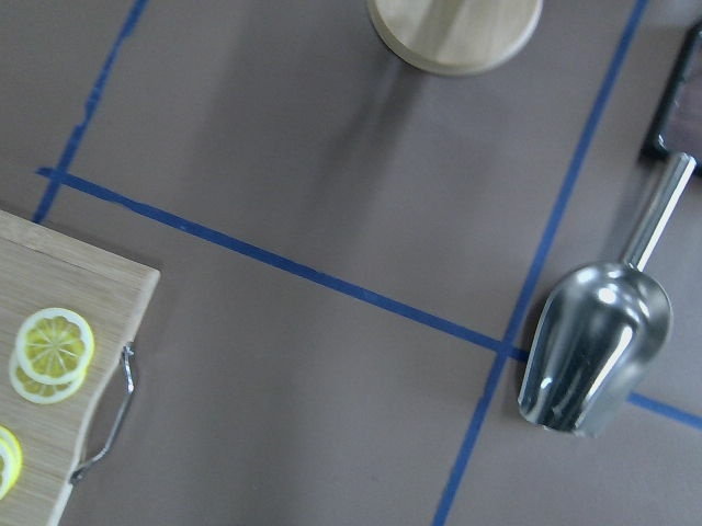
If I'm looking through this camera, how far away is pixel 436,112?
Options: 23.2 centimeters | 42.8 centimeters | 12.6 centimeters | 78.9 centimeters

42.8 centimeters

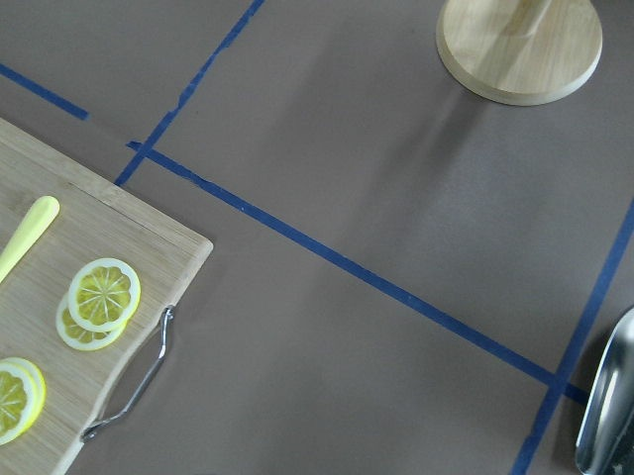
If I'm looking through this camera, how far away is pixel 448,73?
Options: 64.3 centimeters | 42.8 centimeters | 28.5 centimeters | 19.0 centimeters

42.8 centimeters

